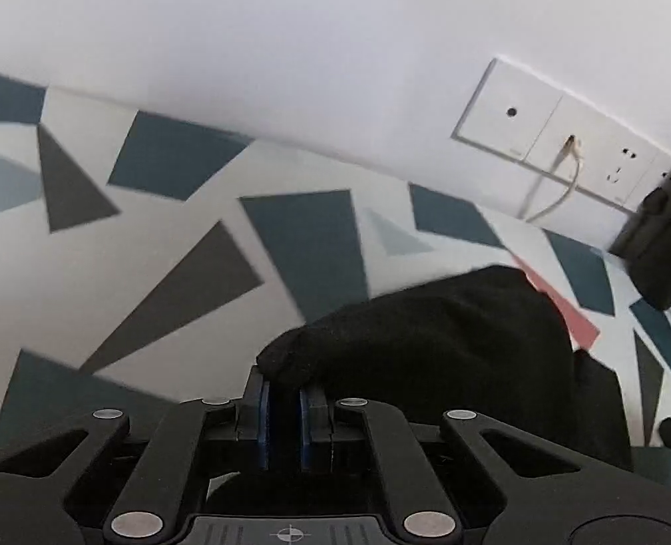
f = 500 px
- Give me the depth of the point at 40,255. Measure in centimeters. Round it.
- 28 cm.
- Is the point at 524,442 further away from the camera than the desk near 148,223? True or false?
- False.
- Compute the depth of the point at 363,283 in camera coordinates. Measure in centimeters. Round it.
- 37 cm.
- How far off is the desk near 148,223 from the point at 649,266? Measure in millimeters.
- 574 mm.
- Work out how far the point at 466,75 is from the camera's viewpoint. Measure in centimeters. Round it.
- 43 cm.
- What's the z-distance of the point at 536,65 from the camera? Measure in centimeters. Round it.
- 43 cm.
